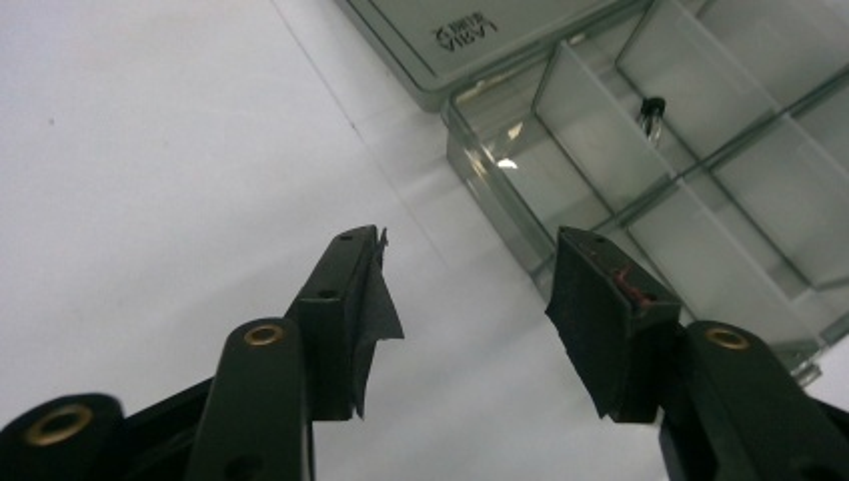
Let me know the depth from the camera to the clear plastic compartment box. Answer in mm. 181 millimetres
